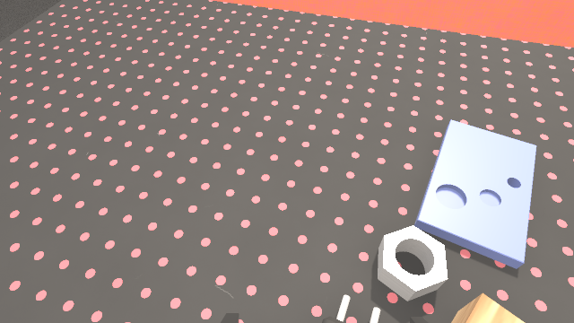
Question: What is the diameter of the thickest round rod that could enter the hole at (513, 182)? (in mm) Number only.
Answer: 10

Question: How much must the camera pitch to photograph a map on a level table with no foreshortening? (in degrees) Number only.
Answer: 38

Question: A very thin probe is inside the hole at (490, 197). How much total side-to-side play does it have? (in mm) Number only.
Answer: 15

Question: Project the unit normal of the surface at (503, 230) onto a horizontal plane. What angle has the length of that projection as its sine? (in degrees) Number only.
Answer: 0

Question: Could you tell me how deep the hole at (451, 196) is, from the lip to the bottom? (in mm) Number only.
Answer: 5

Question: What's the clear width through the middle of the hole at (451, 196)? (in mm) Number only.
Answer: 22

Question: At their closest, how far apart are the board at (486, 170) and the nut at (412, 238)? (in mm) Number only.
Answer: 12

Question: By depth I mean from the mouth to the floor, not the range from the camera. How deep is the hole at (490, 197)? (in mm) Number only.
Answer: 3

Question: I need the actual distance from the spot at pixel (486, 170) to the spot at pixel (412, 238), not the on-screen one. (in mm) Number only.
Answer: 97

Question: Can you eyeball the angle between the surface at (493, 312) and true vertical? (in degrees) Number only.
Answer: 90

